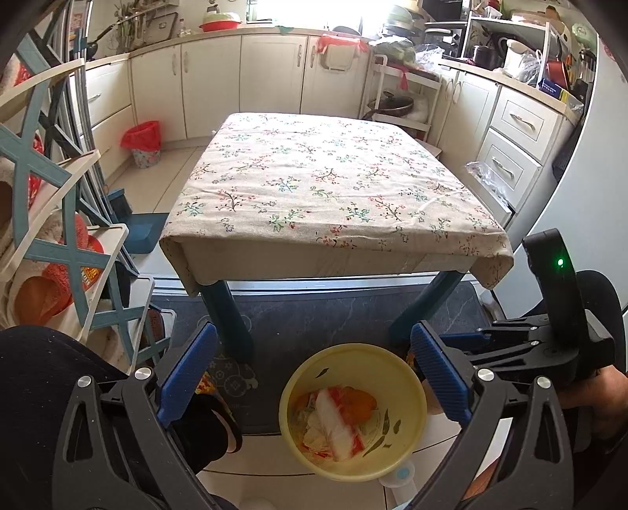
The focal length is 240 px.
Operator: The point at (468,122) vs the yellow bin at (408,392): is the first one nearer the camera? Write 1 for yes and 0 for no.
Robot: 0
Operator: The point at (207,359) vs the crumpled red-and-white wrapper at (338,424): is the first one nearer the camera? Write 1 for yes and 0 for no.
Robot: 1
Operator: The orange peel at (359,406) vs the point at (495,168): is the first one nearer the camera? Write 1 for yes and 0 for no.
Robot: 1
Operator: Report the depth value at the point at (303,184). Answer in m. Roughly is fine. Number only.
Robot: 0.32
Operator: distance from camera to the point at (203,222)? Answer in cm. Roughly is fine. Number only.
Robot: 25
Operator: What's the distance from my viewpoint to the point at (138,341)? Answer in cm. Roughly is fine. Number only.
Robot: 37
